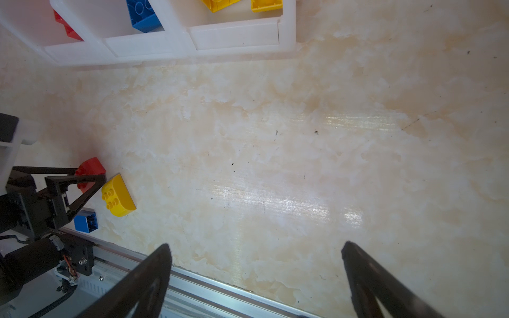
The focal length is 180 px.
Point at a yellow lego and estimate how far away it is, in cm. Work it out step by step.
Location: (121, 207)
Opposite edges: (108, 181), (125, 215)
Span in the image = sqrt((125 - 108)**2 + (215 - 181)**2) = 38 px
Physical span ~ 5.9 cm
Depth = focal length * physical span / span in the image = 180 * 5.9 / 38 = 27.9 cm
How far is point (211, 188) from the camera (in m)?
0.255
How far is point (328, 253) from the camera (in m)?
0.218
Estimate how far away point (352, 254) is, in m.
0.086
